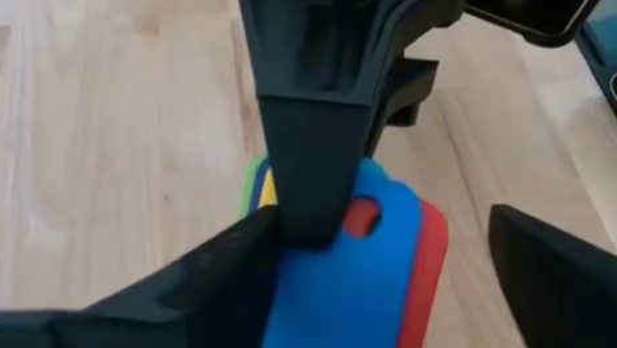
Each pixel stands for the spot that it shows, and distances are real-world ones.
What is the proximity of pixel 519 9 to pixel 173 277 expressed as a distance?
0.423 feet

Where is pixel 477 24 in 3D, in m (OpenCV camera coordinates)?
(0.119, -0.105, 0.287)

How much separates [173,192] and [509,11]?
0.18 metres

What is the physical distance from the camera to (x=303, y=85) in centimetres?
9.6

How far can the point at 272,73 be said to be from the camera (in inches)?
3.87

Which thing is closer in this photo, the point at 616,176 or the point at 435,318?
the point at 435,318

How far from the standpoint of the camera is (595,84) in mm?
263

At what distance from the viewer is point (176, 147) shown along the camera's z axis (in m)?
0.25

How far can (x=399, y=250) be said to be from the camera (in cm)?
9.3

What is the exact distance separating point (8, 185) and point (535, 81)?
0.32 m

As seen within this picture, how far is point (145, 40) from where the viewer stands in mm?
283

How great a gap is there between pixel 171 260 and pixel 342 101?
15.9 cm

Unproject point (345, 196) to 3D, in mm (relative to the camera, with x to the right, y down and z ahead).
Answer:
(8, 5, 95)

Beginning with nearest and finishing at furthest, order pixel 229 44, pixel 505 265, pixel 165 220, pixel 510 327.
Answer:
pixel 505 265
pixel 510 327
pixel 165 220
pixel 229 44

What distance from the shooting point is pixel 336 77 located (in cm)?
9.5

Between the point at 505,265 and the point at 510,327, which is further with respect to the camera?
the point at 510,327

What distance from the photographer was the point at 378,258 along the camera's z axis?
93 millimetres

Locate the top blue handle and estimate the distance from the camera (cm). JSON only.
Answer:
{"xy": [362, 265], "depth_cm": 9.4}
